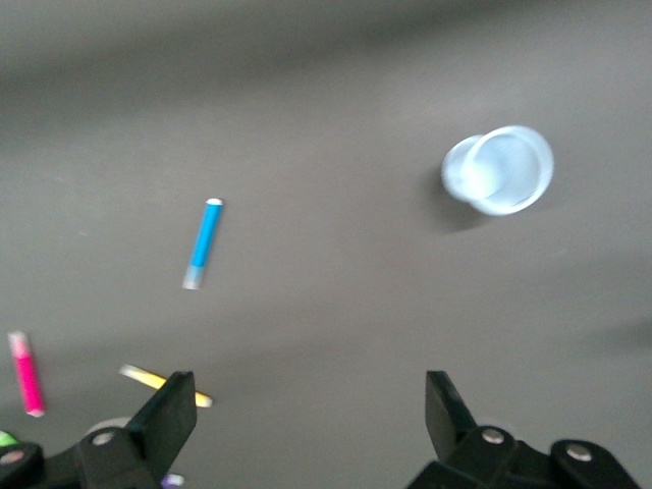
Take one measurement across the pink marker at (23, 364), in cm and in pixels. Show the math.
Physical size ≈ 13.8 cm
Endpoints: (16, 331), (36, 415)
Size in the image = √((36 - 16)² + (415 - 331)²) = 86 px
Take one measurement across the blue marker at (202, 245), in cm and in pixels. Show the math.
Physical size ≈ 13.6 cm
Endpoints: (190, 289), (215, 199)
Size in the image = √((215 - 190)² + (289 - 199)²) = 93 px
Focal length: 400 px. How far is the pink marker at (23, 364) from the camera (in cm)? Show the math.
Distance from the camera = focal length × physical size / size in the image = 400 × 13.8 / 86 = 64.2 cm
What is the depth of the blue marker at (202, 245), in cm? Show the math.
Distance from the camera = focal length × physical size / size in the image = 400 × 13.6 / 93 = 58.5 cm
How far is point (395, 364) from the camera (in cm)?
56.8
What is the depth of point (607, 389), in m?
0.558
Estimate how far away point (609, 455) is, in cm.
9.5
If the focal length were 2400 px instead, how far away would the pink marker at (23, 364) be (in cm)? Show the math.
Distance from the camera = focal length × physical size / size in the image = 2400 × 13.8 / 86 = 385.1 cm
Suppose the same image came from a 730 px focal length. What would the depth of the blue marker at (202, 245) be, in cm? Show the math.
Distance from the camera = focal length × physical size / size in the image = 730 × 13.6 / 93 = 106.8 cm
